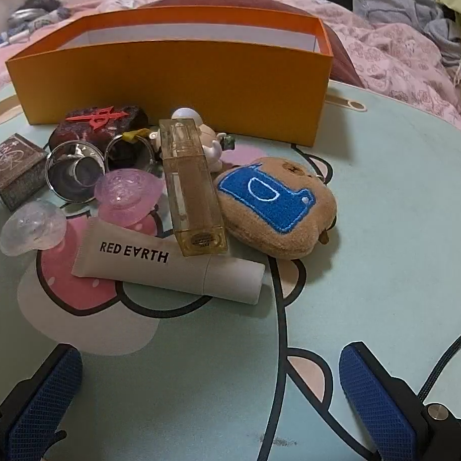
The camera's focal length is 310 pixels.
Suppose something hits the white Red Earth tube at [170, 267] on the side opposite the brown plush pouch at [274, 207]. Does the white Red Earth tube at [170, 267] move left or right in the image? right
If the arm slides the brown plush pouch at [274, 207] to the right in the image, does that move it away from or toward the white Red Earth tube at [170, 267]? away from
